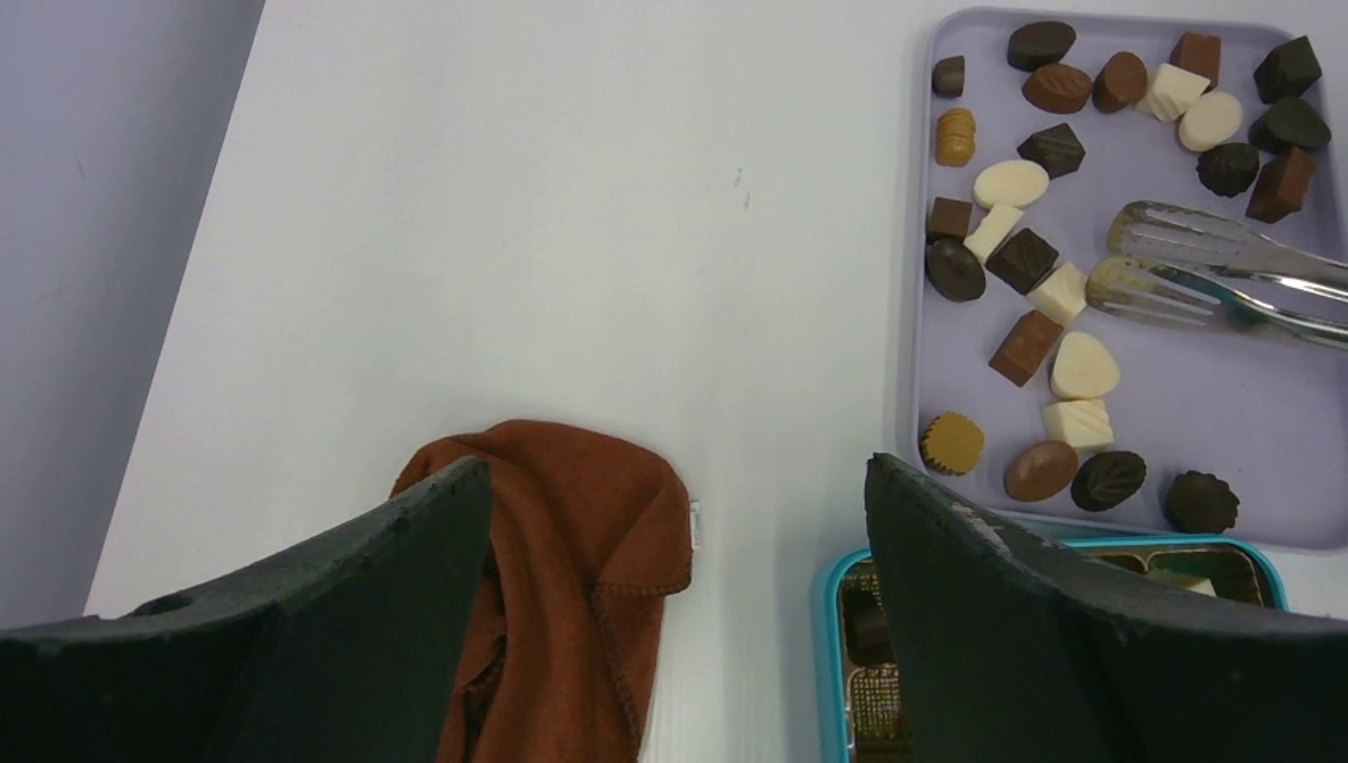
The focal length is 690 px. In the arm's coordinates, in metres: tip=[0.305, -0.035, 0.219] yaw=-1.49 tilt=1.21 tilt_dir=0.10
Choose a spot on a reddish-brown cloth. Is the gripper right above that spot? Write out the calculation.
Reddish-brown cloth: at (592, 549)
Spot straight below the gripper: (707, 552)
Error right in the picture ≈ -0.057 m
Error up in the picture ≈ 0.002 m
Picture right, in the arm's axes = (cos(yaw), sin(yaw)) = (cos(-1.49), sin(-1.49)) = (0.081, -0.997)
Picture up, in the arm's axes = (-sin(yaw), cos(yaw)) = (0.997, 0.081)
Move = error right × picture right + error up × picture up = -0.057 × (0.081, -0.997) + 0.002 × (0.997, 0.081) = (-0.003, 0.057) m
New position = tip + move = (0.305, -0.035) + (-0.003, 0.057) = (0.302, 0.022) m
Length of the move = √((-0.003)² + 0.057²) = 0.057 m
Lined up (within 0.02 m)? 0.057 ≥ 0.02, so no
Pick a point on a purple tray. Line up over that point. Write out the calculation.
Purple tray: at (1227, 406)
Spot straight below the gripper: (707, 552)
Error right in the picture ≈ 0.267 m
Error up in the picture ≈ 0.068 m
Picture right, in the arm's axes = (cos(yaw), sin(yaw)) = (cos(-1.49), sin(-1.49)) = (0.081, -0.997)
Picture up, in the arm's axes = (-sin(yaw), cos(yaw)) = (0.997, 0.081)
Move = error right × picture right + error up × picture up = 0.267 × (0.081, -0.997) + 0.068 × (0.997, 0.081) = (0.089, -0.261) m
New position = tip + move = (0.305, -0.035) + (0.089, -0.261) = (0.394, -0.296) m
Length of the move = √(0.089² + (-0.261)²) = 0.276 m
Lined up to begin with (within 0.02 m)? 0.276 ≥ 0.02, so no
